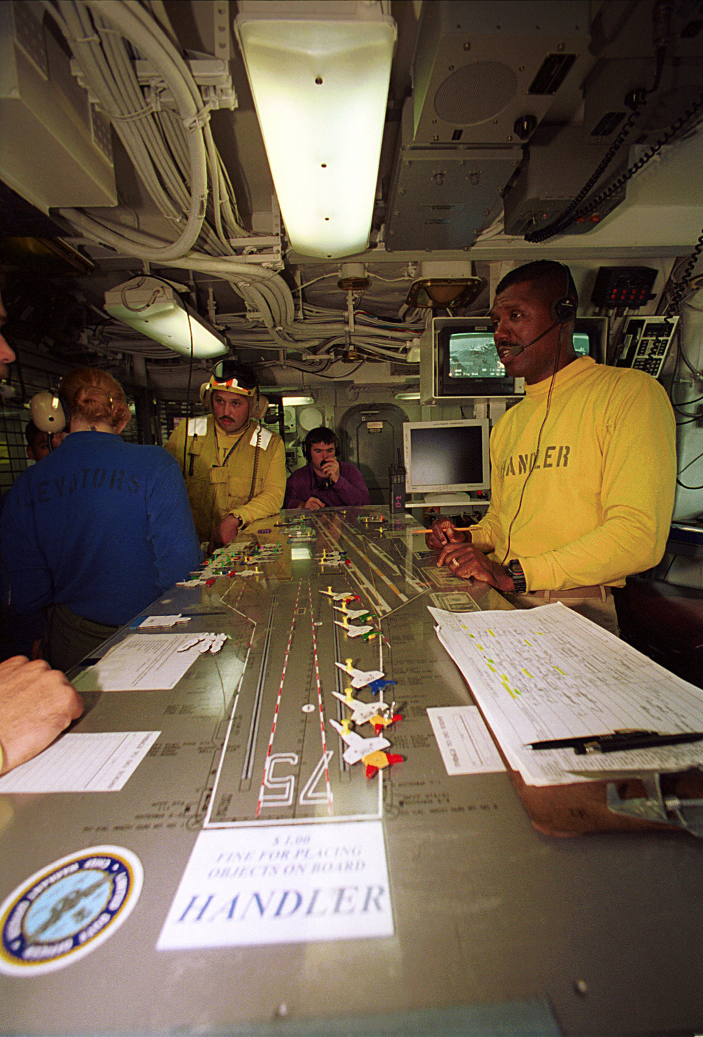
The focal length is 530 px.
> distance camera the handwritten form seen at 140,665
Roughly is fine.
Estimated at 84 centimeters.
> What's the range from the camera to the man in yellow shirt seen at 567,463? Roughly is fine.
About 127 centimeters from the camera.
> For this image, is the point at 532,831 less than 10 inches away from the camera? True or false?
False.
